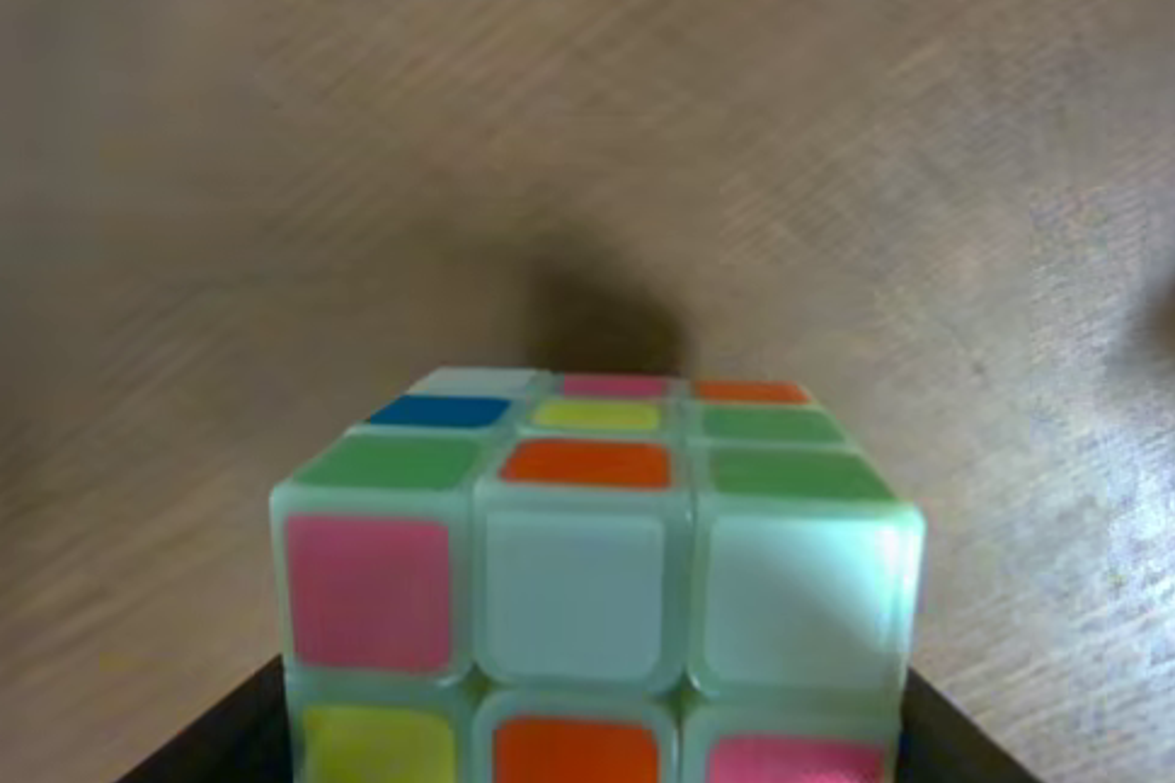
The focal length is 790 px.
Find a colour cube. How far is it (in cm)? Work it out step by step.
Location: (599, 556)
Opposite edges: (282, 597), (914, 597)
Size in pixels = 914 − 282 = 632 px
Actual size ≈ 5.5 cm
Depth = focal length × actual size ÷ size in pixels = 790 × 5.5 ÷ 632 = 6.9 cm
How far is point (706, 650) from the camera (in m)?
0.068
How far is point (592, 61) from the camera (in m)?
0.127
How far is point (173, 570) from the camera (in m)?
0.161
